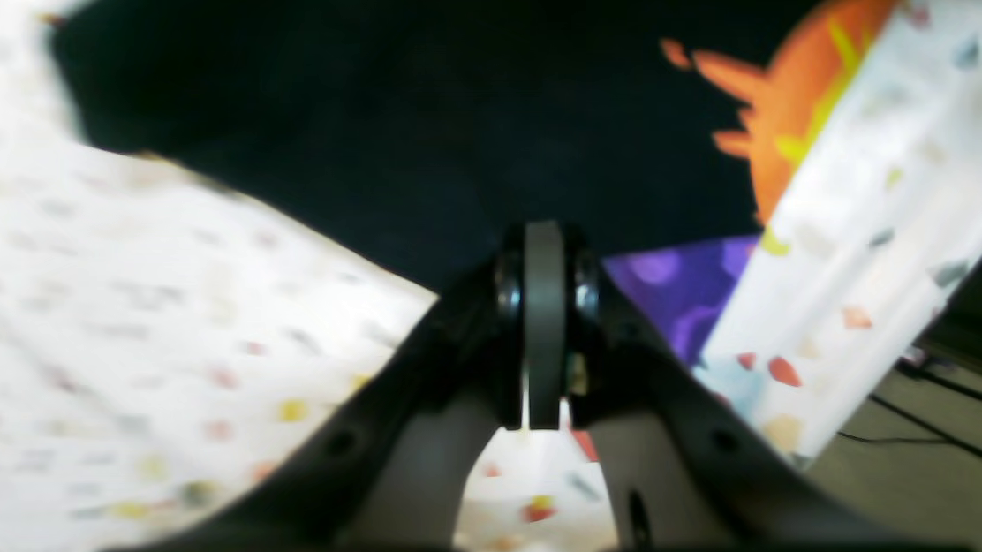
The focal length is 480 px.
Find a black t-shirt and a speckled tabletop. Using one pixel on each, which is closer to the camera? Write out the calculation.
Black t-shirt: at (423, 129), depth: about 17.7 cm
Speckled tabletop: at (893, 216), depth: about 15.1 cm
Comparison: 15.1 < 17.7
Closer: speckled tabletop
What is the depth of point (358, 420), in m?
0.066
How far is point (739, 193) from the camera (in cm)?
16.4
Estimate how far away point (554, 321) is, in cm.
9.3
